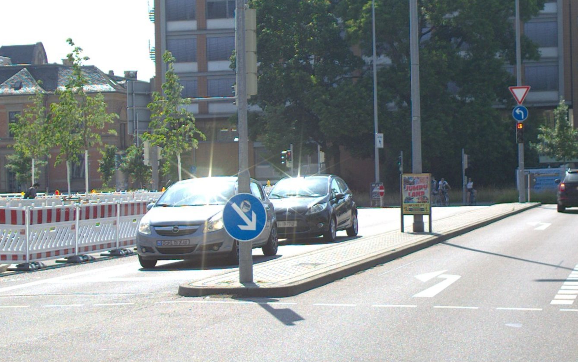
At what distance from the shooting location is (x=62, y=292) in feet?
65.0

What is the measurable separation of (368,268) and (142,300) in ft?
16.2

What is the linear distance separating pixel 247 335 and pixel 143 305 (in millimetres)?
3277

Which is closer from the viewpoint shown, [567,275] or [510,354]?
[510,354]

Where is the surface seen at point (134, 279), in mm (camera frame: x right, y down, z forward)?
(-2279, 1436, 21736)

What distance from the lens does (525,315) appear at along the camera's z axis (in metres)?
15.6

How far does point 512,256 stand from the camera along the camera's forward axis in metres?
25.9

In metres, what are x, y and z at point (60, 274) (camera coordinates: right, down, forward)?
(-3.65, 1.48, 23.54)

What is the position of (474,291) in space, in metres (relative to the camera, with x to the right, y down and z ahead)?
(2.31, 1.37, 18.57)

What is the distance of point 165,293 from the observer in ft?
62.6

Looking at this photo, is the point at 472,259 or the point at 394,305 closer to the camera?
the point at 394,305

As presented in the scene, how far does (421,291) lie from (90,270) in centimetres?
759

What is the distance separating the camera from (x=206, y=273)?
2232 cm

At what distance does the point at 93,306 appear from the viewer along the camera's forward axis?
56.9ft

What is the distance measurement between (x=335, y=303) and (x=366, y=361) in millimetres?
4917

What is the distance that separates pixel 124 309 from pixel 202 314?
114cm

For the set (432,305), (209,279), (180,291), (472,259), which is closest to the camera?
(432,305)

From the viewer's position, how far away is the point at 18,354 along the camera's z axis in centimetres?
1237

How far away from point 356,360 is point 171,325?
330cm

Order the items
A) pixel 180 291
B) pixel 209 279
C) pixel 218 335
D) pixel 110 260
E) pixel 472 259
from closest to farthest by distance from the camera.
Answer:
pixel 218 335 → pixel 180 291 → pixel 209 279 → pixel 472 259 → pixel 110 260

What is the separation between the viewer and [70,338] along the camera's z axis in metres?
13.6

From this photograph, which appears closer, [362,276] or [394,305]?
[394,305]

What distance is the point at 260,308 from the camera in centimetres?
1627
